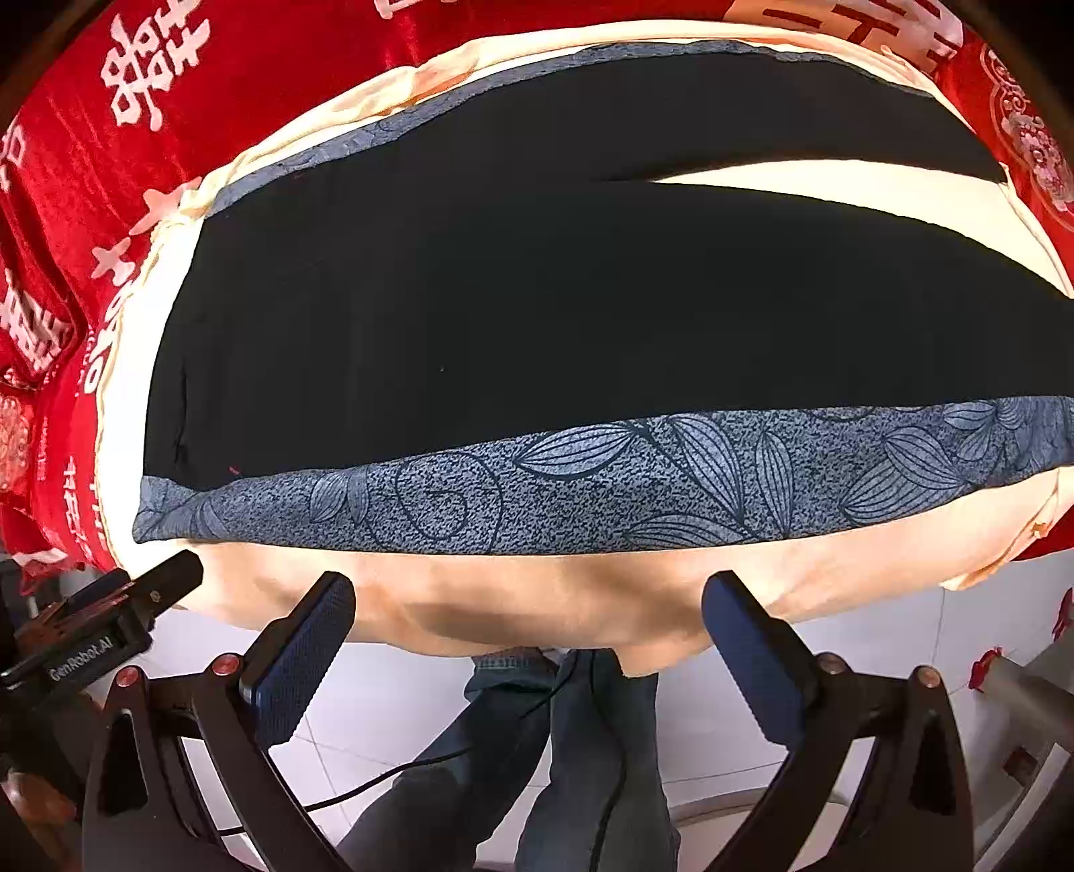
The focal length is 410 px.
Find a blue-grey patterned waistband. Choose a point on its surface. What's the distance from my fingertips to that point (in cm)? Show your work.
Where the fingertips would meet: pixel (530, 568), depth ≈ 12.9 cm
Blue-grey patterned waistband: pixel (695, 479), depth ≈ 17.9 cm
Ahead = object depth - fingertip depth = 17.9 - 12.9 = 5.0 cm
Right of the fingertips ≈ 7.6 cm
Down from the fingertips ≈ -2.5 cm
Total distance = √(ahead² + right² + down²) = √(5.0² + 7.6² + (-2.5)²) = 9.4 cm
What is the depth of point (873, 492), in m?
0.151
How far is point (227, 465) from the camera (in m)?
0.250
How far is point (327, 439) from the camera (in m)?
0.229
